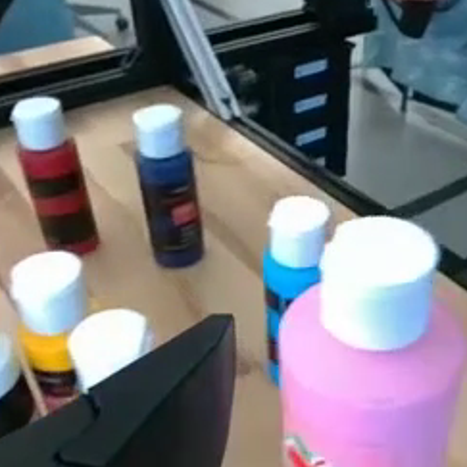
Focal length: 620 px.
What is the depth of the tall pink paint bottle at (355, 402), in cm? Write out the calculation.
Actual span ≈ 4.5 cm
Endpoints: (281, 402), (454, 402)
Span in pixels = 454 − 281 = 173 px
Distance from the camera = focal length × actual span / span in pixels = 620 × 4.5 / 173 = 16.1 cm
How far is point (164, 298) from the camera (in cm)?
37.4
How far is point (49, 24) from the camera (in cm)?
187.6
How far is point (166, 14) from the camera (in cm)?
58.3
